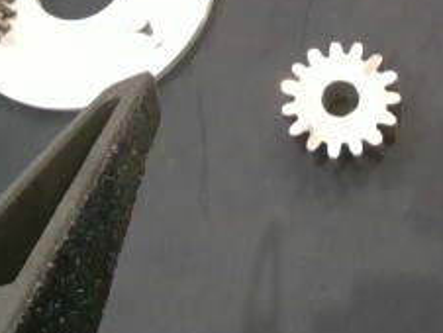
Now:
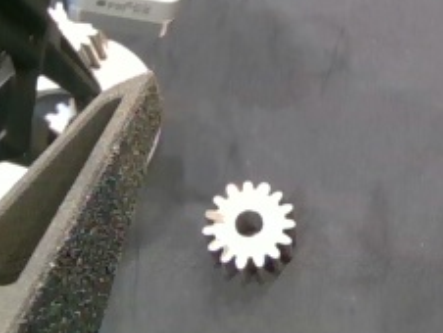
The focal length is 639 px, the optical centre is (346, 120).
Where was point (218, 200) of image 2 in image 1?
[298, 69]
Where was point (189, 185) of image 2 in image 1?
[263, 41]
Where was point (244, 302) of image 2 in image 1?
[338, 194]
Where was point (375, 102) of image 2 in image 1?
out of view
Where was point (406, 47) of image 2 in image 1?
out of view
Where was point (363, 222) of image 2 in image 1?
out of view
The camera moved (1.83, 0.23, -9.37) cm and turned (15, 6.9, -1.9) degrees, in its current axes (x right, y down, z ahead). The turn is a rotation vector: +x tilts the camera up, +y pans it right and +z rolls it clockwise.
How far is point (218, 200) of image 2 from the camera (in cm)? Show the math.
Same point in image 1: (298, 69)
Lens distortion: small
Without the rotation = (298, 69) rotated by (-15, -6.9, 1.9) degrees = (217, 235)
Disparity in y = 235 − 200 = 35 px
Pixels from centre = 235 − 120 = 115 px
Depth = (focal length × move down − pixels from centre × move ahead) / disparity = (639 × 0.23 − 115 × (-9.37)) / 35 = (146.97 − (-1077.55)) / 35 = 1224.52 / 35 = 35.0 cm
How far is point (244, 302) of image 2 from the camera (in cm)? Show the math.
Same point in image 1: (338, 194)
Lens distortion: small
Without the rotation = (338, 194) rotated by (-15, -6.9, 1.9) degrees = (251, 373)
Disparity in y = 373 − 302 = 71 px
Pixels from centre = 373 − 120 = 253 px
Depth = (focal length × move down − pixels from centre × move ahead) / disparity = (639 × 0.23 − 253 × (-9.37)) / 71 = (146.97 − (-2370.61)) / 71 = 2517.58 / 71 = 35.5 cm
